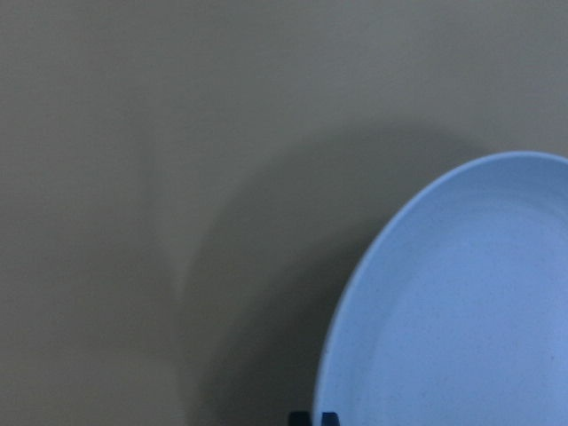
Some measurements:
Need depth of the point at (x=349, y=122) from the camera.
about 8 in
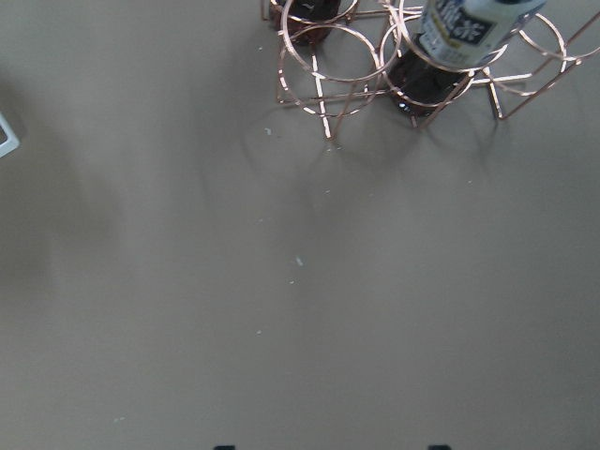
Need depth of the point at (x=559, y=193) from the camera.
about 17 in
